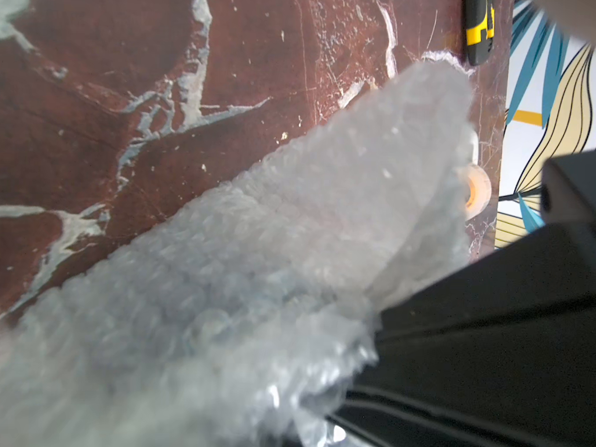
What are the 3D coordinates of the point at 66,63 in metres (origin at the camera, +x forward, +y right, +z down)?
(0.096, -0.086, -0.055)

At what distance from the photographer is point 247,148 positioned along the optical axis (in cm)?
16.0

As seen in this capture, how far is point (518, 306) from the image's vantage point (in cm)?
6.5

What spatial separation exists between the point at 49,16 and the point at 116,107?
0.111 ft

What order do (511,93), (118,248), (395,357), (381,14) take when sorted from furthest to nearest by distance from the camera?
(511,93) → (381,14) → (118,248) → (395,357)

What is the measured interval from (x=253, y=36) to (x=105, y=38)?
0.074 m

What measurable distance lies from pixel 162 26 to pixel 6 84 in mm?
63

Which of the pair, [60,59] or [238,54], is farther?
[238,54]

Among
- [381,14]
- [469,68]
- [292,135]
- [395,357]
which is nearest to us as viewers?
[395,357]

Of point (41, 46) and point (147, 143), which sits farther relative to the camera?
point (147, 143)

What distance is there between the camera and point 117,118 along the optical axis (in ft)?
0.364

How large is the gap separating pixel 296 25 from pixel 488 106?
0.345 metres

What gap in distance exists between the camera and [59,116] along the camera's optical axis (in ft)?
0.317

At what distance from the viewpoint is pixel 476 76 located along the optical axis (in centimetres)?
37.6

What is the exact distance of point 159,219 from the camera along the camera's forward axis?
0.427ft

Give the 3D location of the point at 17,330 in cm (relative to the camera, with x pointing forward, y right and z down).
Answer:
(9.5, -10.5, 3.7)

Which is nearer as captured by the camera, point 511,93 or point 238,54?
point 238,54

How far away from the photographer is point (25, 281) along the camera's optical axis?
9.6cm

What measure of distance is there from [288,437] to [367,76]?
0.224m

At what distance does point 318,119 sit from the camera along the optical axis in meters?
0.197

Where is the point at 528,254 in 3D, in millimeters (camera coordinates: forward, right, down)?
(72, 48, 6)

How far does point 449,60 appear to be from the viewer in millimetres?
321
